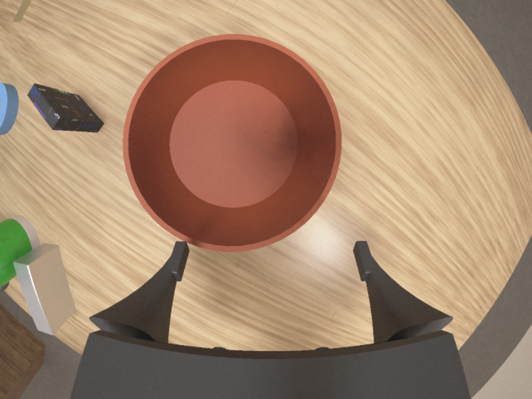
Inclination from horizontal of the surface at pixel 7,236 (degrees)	90
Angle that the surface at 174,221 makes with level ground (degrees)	85
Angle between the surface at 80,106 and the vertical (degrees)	0
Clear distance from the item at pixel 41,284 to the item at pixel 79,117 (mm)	131
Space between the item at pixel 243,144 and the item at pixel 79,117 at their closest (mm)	52
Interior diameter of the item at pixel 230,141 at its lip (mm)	131
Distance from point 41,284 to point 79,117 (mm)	165
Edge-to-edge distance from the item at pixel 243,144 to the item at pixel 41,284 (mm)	148
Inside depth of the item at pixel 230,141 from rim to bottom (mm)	56
